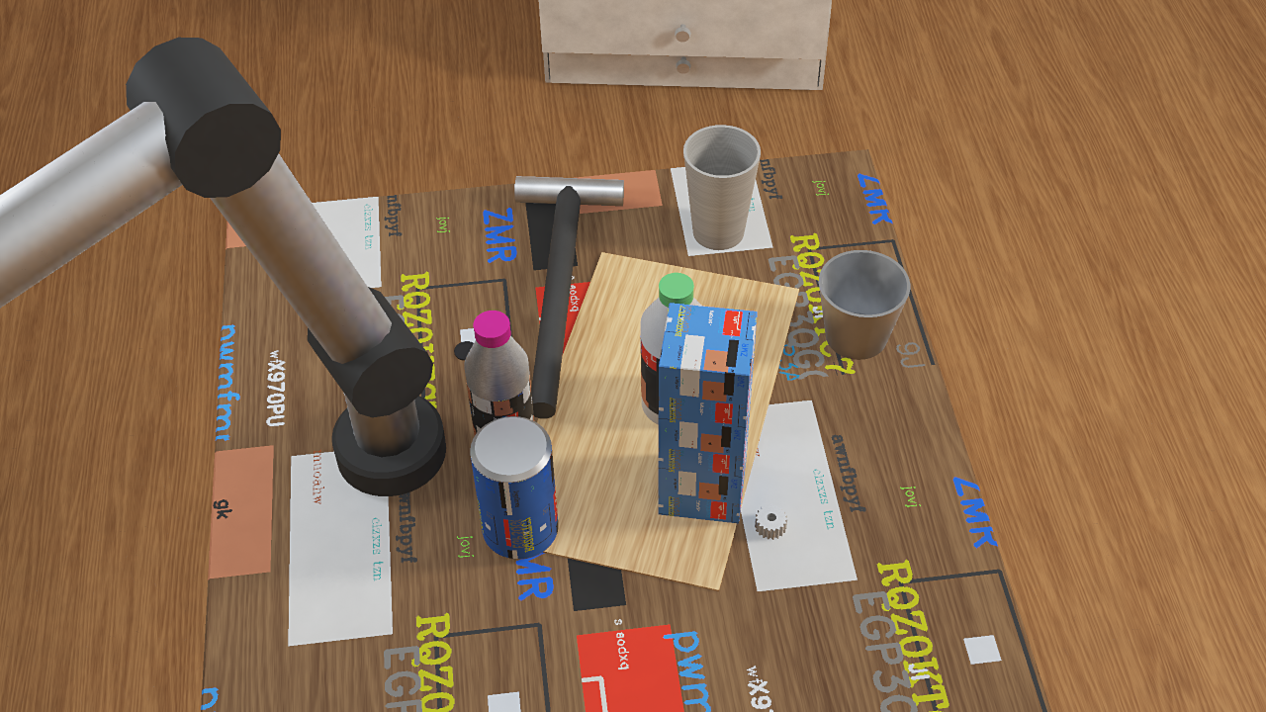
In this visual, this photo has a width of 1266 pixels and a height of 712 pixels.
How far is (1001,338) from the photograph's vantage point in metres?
2.58

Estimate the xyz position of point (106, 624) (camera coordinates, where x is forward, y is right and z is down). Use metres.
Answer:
(2.254, -0.753, 0.384)

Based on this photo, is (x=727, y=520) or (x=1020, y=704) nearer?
(x=1020, y=704)

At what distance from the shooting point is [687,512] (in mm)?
1365

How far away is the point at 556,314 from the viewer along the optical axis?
149.1 cm

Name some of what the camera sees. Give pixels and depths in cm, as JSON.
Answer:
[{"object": "hammer", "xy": [560, 270], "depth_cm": 152.7}, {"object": "bottle", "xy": [497, 373], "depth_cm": 131.0}]

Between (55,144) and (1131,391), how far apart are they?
1950mm

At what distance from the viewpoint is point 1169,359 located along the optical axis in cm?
254.5

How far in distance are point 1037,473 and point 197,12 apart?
1874mm

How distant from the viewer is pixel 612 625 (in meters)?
1.31

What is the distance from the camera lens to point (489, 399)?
4.356 ft

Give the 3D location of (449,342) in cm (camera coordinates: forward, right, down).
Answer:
(150.7, -17.5, -1.3)

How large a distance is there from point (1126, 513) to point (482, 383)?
1367mm

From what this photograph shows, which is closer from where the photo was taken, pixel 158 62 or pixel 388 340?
pixel 158 62

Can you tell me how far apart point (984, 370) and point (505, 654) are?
1430 mm

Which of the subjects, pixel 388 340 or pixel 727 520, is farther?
pixel 727 520

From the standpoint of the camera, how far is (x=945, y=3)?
3.14 metres

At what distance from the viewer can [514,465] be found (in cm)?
126.0
